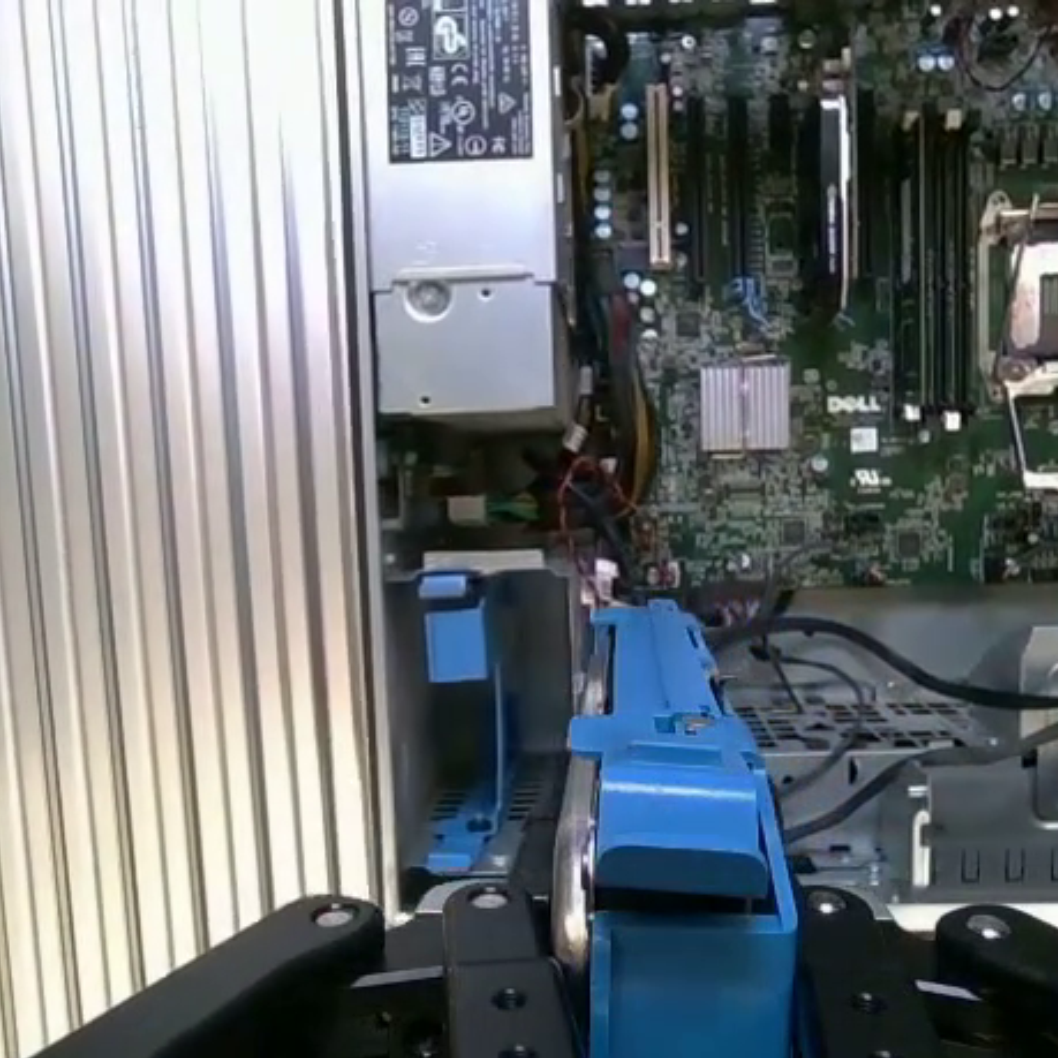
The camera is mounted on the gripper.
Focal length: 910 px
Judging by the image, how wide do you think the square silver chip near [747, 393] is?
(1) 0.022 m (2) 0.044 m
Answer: 2
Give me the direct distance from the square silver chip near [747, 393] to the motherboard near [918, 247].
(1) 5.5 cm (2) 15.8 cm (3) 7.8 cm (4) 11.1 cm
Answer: 4
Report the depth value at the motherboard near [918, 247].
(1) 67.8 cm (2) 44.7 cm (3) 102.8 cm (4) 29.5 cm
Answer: 2
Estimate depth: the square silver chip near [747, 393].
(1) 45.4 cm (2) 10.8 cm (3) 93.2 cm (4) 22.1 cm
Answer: 1
